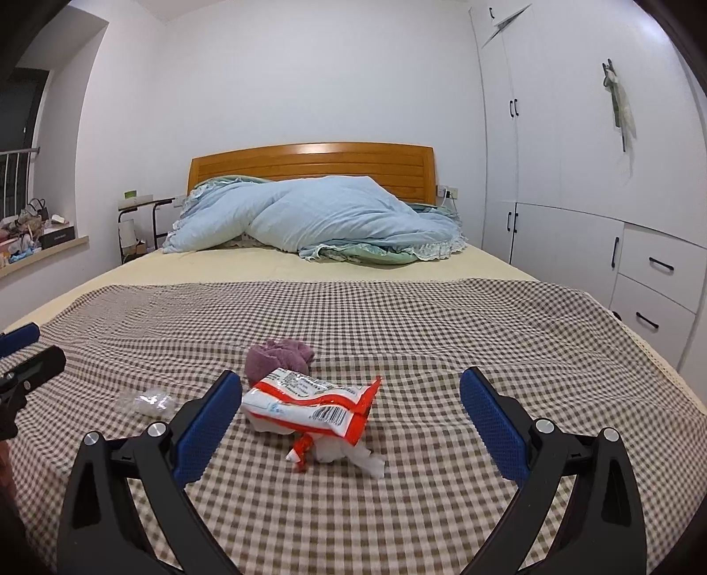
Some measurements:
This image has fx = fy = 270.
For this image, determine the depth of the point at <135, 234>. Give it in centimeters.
That's 146.8 cm.

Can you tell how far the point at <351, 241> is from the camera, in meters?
I'd estimate 0.919 m.

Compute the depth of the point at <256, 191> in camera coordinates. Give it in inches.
Looks like 47.9 in.

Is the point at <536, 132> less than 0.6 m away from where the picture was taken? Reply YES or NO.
NO

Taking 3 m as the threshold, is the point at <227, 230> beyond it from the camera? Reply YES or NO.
NO

